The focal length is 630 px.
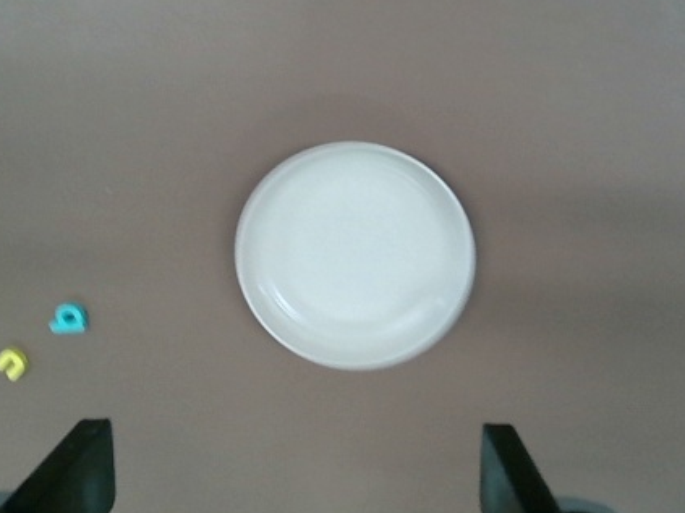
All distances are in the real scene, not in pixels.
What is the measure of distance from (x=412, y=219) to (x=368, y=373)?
0.152 metres

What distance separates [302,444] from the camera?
24.16 inches

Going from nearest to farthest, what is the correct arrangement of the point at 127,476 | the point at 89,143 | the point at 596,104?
1. the point at 596,104
2. the point at 89,143
3. the point at 127,476

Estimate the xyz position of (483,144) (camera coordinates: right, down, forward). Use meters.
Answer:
(0.117, -0.093, 0.517)

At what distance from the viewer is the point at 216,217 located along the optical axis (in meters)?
0.549

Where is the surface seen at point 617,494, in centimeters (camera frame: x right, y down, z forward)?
(26.1, 22.5, 60.7)

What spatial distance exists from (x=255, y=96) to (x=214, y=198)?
96 millimetres

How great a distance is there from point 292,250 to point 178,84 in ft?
0.556

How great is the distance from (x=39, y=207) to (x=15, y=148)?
2.20 inches

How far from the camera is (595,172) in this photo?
0.519 m

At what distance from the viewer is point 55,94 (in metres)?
0.522

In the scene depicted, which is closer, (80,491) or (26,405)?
(80,491)

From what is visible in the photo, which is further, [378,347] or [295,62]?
[378,347]

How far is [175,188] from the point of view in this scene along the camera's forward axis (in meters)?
0.542

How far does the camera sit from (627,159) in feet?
1.686

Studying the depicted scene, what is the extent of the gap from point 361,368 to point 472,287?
0.397ft

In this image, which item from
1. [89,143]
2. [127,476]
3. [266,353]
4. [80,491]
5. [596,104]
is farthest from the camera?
[127,476]

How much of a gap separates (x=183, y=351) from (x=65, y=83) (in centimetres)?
26.0

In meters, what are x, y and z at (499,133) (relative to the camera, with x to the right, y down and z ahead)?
(0.130, -0.102, 0.513)

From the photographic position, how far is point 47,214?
1.824 ft

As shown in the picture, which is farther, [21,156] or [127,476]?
[127,476]

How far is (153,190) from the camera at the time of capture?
0.544 m

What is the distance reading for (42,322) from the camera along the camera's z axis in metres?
0.590
